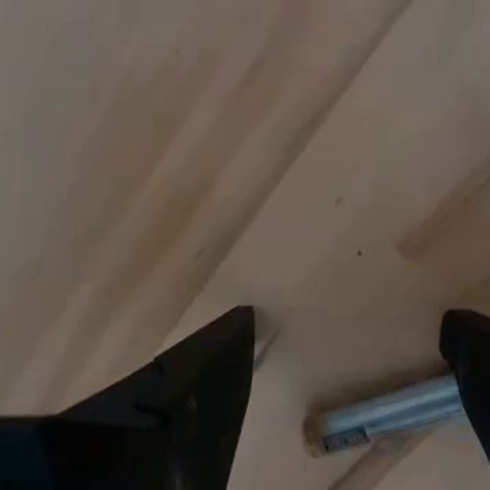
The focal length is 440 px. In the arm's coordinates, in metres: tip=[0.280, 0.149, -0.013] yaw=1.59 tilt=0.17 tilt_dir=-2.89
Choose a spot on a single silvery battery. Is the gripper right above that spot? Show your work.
Single silvery battery: at (388, 414)
Spot straight below the gripper: (350, 326)
Offset right in the image ≈ 0.009 m
Offset up in the image ≈ -0.016 m
Image right, in the arm's axes = (cos(yaw), sin(yaw)) = (cos(1.59), sin(1.59)) = (-0.019, 1.000)
Image up, in the arm's axes = (-sin(yaw), cos(yaw)) = (-1.000, -0.019)
Move = offset right × image right + offset up × image up = 0.009 × (-0.019, 1.000) + (-0.016) × (-1.000, -0.019) = (0.016, 0.009) m
Goal = tip + move = (0.280, 0.149) + (0.016, 0.009) = (0.296, 0.158) m
Distance to move = √(0.016² + 0.009²) = 0.018 m
Lined up (within 0.02 m)? 0.018 < 0.02, so yes
